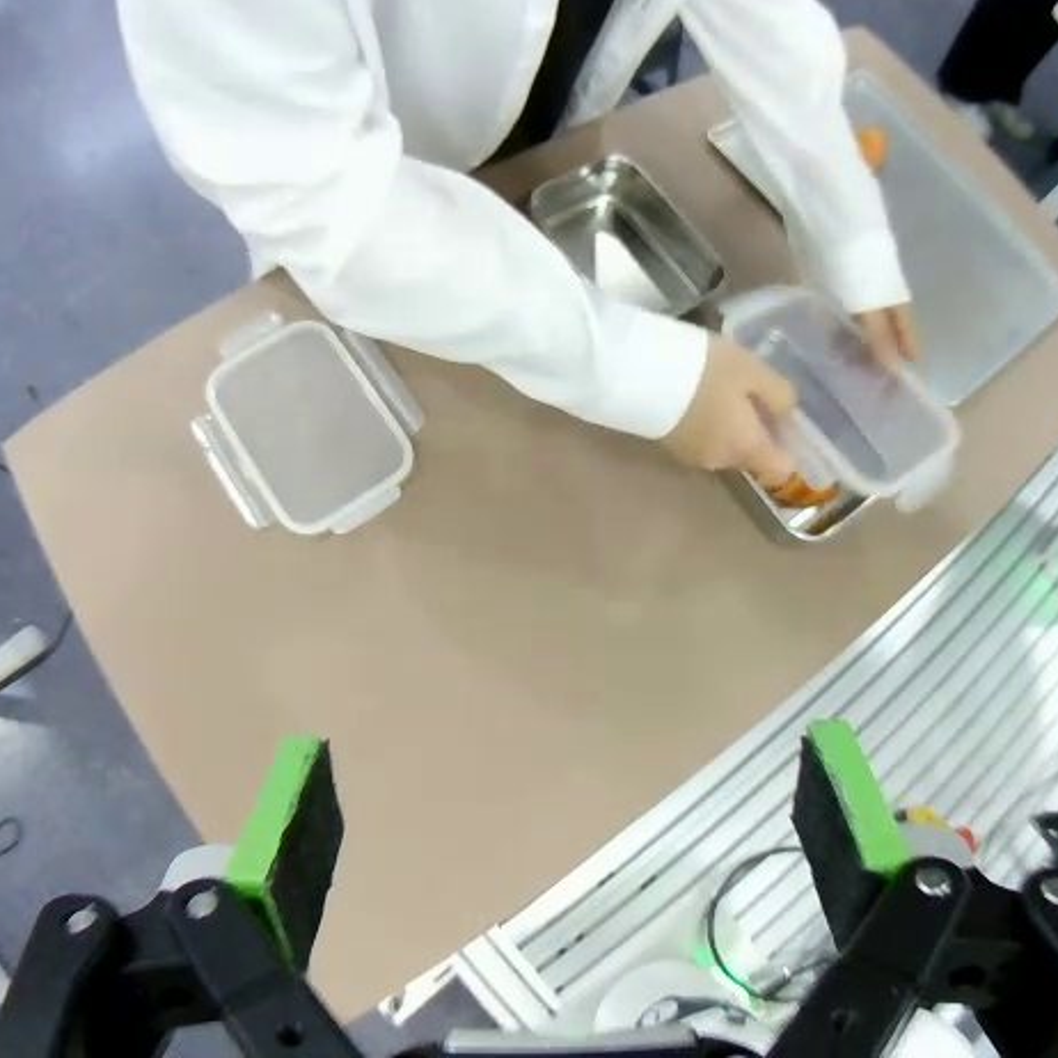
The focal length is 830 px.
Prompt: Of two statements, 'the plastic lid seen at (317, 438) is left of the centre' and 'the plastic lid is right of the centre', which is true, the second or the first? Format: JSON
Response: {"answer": "the first"}

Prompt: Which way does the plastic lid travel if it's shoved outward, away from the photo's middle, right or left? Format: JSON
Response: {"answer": "left"}

